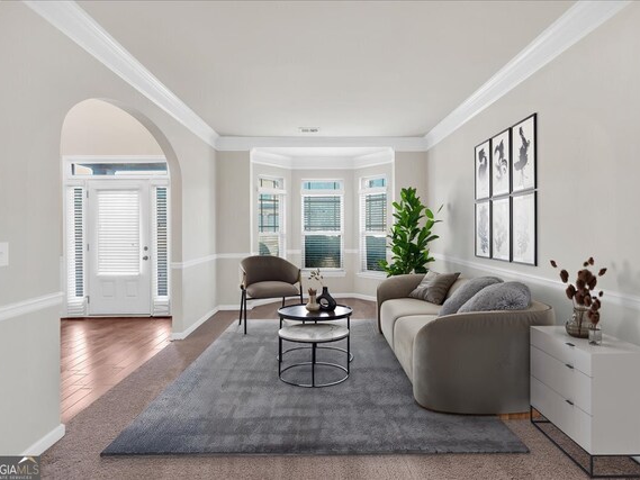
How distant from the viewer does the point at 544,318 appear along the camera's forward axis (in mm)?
2819

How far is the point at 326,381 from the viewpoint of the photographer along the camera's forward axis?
3.59 meters

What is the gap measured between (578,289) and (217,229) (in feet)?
17.2

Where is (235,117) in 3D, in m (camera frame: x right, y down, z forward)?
(-1.07, -1.56, 5.53)

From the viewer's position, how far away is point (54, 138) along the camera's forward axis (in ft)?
8.96

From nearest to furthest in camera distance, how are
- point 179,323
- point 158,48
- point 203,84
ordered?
point 158,48
point 203,84
point 179,323

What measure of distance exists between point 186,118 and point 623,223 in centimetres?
458

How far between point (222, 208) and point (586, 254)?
5.14 m

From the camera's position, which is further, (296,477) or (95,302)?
(95,302)

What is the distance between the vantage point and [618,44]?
8.15 feet

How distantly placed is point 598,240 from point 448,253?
303 cm

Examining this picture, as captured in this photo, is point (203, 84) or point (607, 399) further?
point (203, 84)

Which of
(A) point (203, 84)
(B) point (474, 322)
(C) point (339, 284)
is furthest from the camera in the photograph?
(C) point (339, 284)

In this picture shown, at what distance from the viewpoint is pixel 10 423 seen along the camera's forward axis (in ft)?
7.70

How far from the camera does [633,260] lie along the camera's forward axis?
2.37 meters

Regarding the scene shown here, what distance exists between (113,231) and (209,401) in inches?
159

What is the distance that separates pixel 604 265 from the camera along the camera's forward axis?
2634 millimetres

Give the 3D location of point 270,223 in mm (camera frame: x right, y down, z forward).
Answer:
(-878, -300, 7695)

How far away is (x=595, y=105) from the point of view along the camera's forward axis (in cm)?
269

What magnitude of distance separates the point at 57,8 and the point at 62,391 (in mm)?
2802

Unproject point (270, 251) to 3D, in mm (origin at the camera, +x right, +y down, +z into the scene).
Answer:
(-872, 199, 7644)

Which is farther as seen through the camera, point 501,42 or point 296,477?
point 501,42

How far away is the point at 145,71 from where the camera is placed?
3.94 m
